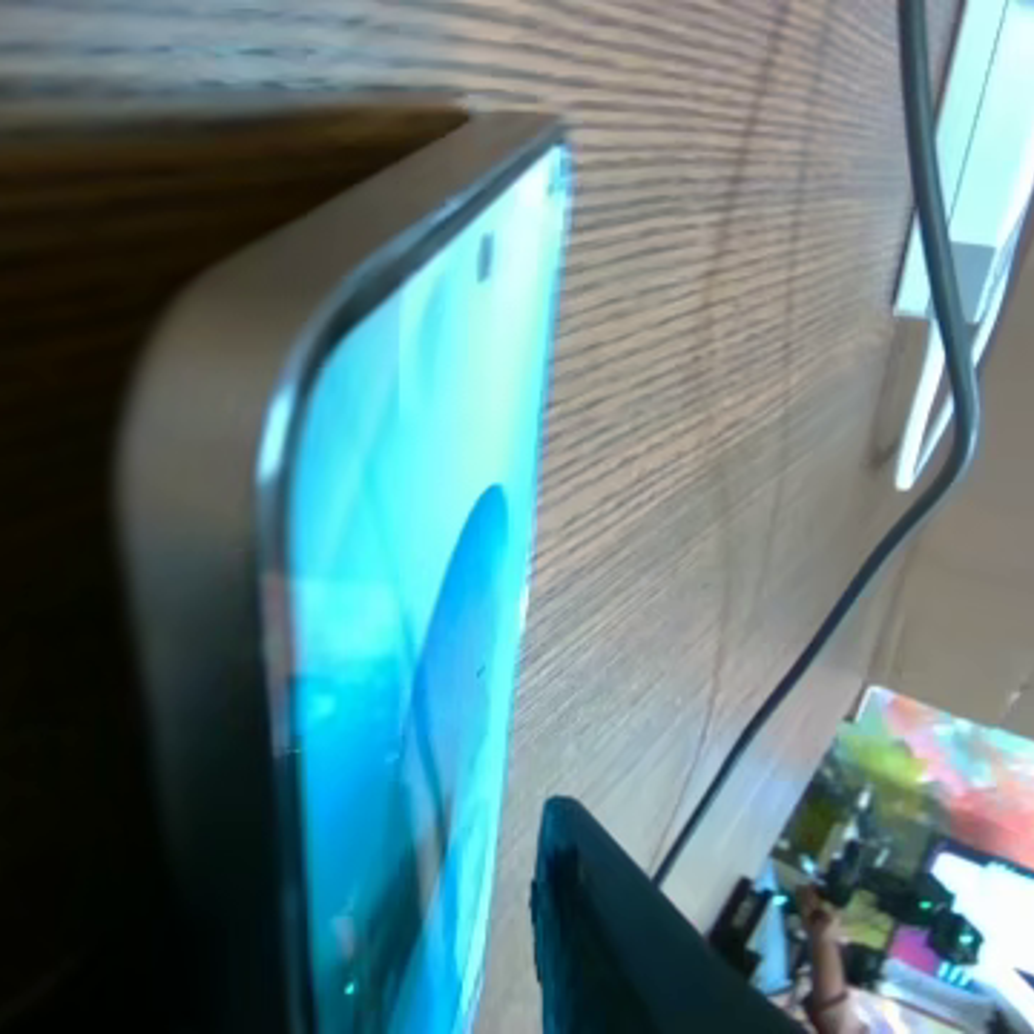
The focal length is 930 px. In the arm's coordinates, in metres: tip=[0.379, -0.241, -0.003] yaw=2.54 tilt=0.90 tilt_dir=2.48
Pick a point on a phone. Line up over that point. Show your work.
Phone: at (337, 392)
Where the gripper would land: (301, 791)
Gap right in the picture ≈ -0.015 m, ignoring height (the point only appears right of the landing spot because of the viewpoint)
Gap up in the picture ≈ 0.055 m
Picture right, in the arm's axes = (cos(yaw), sin(yaw)) = (cos(2.54), sin(2.54)) = (-0.824, 0.566)
Picture up, in the arm's axes = (-sin(yaw), cos(yaw)) = (-0.566, -0.824)
Move = gap right × picture right + gap up × picture up = -0.015 × (-0.824, 0.566) + 0.055 × (-0.566, -0.824) = (-0.019, -0.054) m
Target = tip + move = (0.379, -0.241) + (-0.019, -0.054) = (0.360, -0.295) m
Distance to move = √((-0.019)² + (-0.054)²) = 0.057 m
Lined up already (within 0.02 m)? 0.057 ≥ 0.02, so no
